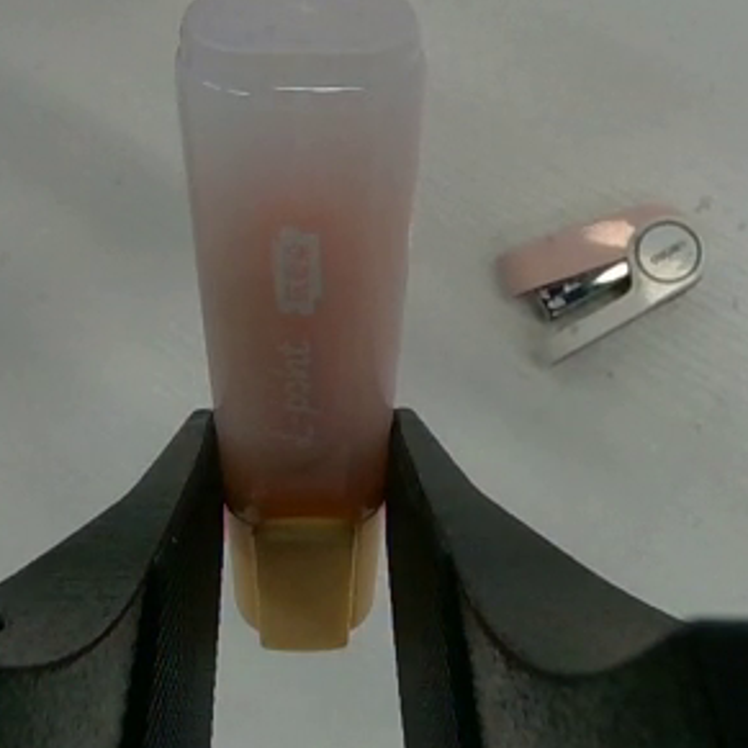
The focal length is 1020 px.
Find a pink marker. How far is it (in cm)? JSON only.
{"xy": [299, 73], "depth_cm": 8.6}
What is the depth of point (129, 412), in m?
0.395
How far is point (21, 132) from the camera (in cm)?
41.6
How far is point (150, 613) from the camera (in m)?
0.082
